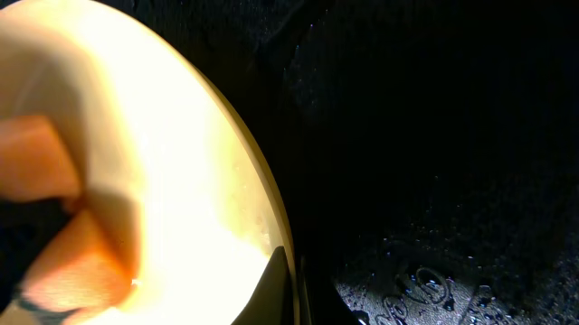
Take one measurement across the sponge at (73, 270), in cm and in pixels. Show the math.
True size: about 3.7 cm
Endpoints: (47, 246), (111, 305)
Size in the image = sqrt((111 - 47)^2 + (305 - 246)^2) = 87 px
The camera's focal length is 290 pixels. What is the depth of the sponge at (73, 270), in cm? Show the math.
Distance = focal length * true size / size in the image = 290 * 3.7 / 87 = 12.3 cm
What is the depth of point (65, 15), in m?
0.12
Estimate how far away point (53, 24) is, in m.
0.12
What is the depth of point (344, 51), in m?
0.09
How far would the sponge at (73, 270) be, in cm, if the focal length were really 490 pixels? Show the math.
Distance = focal length * true size / size in the image = 490 * 3.7 / 87 = 20.8 cm
